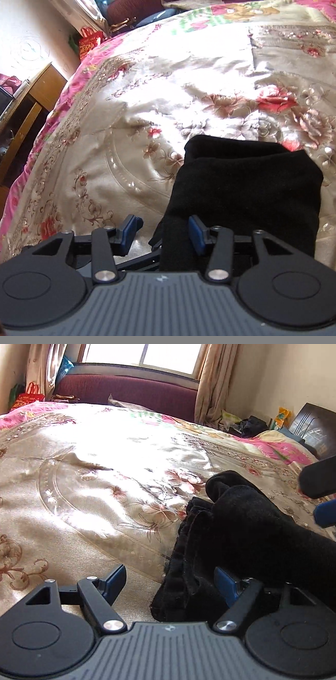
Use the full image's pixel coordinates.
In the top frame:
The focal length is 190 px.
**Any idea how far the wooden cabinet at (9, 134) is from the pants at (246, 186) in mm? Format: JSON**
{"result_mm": 1396}

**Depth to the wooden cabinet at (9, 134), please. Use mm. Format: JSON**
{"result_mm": 957}

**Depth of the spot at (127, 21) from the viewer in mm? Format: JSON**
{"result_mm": 1456}

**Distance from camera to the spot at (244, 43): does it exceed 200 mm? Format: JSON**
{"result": true}

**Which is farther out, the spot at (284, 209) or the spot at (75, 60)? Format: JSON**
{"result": "spot at (75, 60)"}

